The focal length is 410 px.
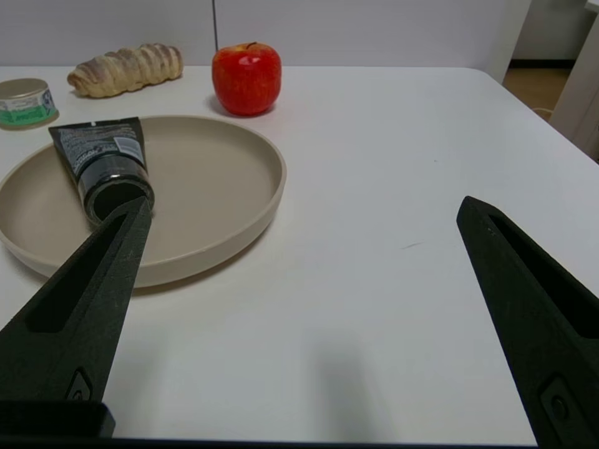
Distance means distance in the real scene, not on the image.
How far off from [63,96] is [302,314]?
0.475 meters

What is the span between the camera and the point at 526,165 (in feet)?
1.342

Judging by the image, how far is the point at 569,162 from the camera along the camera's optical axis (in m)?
0.420

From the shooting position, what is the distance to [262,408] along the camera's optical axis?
0.647 ft

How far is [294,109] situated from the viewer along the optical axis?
0.496 metres

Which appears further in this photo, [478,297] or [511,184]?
[511,184]

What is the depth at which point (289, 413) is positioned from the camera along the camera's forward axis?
0.196 m

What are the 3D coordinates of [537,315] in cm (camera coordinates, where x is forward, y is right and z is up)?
(9.0, 5.0, -2.0)

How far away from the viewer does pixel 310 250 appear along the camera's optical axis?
0.291 metres

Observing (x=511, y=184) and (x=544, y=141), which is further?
(x=544, y=141)

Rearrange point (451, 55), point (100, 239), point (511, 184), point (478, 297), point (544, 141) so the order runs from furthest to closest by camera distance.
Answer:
point (451, 55) → point (544, 141) → point (511, 184) → point (478, 297) → point (100, 239)

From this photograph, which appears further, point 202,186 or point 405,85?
point 405,85

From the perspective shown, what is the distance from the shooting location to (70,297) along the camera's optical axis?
0.084 meters

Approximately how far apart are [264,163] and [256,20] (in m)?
0.338

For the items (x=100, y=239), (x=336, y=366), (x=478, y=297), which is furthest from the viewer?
(x=478, y=297)

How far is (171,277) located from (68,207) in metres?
0.135

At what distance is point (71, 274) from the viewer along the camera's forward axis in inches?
3.43

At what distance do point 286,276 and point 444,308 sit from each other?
0.100m

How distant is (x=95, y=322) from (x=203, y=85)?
53.5cm

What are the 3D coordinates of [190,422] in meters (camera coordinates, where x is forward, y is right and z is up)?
(0.188, -0.052, -0.095)

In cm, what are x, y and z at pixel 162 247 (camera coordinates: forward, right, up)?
(27.9, -9.6, -1.6)

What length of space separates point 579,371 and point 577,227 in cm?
30.5

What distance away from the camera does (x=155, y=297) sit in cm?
24.7
